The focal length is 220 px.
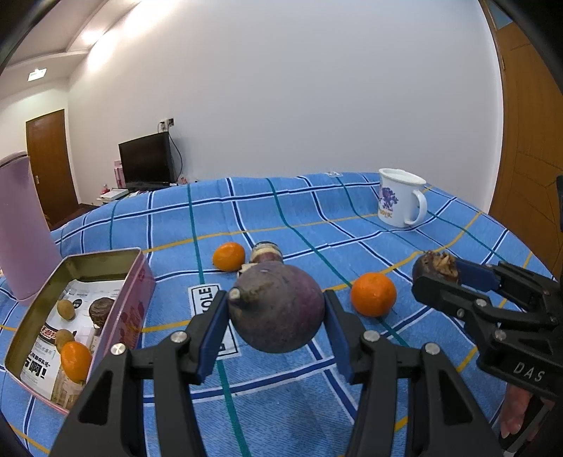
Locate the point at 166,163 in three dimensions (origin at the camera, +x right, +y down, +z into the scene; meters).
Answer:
(-0.890, -0.627, 1.508)

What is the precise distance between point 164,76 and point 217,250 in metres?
1.946

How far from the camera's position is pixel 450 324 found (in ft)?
0.527

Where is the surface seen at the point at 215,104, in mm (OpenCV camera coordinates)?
(-435, -979, 1278)

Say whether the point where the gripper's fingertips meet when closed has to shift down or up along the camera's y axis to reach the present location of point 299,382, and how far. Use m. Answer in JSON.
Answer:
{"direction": "down", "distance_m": 0.073}

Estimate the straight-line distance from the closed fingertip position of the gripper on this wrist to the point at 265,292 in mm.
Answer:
39

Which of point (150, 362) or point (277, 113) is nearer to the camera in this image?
point (150, 362)

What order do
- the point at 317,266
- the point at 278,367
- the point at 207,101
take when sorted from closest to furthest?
the point at 278,367, the point at 317,266, the point at 207,101

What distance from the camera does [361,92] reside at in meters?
0.960

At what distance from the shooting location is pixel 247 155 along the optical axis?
1405mm

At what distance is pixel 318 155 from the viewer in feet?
4.102

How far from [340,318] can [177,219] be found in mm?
323

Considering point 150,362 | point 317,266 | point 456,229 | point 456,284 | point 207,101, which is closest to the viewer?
point 150,362

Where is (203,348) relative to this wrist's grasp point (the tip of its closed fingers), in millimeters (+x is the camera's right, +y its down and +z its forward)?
(-27, 7, -59)

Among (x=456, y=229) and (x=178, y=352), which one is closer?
(x=178, y=352)

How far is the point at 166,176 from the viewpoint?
5.150 ft

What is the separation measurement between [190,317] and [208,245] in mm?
134

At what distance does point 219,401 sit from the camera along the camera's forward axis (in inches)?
4.75

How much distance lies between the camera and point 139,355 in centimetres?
6.4

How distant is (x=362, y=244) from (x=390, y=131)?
1101mm

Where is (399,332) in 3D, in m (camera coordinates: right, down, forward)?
(0.118, 0.088, 0.169)

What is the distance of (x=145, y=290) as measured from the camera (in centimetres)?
20.0

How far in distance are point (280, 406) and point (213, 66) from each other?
5.812ft

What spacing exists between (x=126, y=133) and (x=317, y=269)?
2.452m

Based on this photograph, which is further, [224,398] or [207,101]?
[207,101]

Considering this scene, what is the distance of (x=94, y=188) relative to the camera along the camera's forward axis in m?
2.337

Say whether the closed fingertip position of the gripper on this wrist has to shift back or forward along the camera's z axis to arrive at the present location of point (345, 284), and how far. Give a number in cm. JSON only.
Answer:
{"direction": "forward", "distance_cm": 10.4}
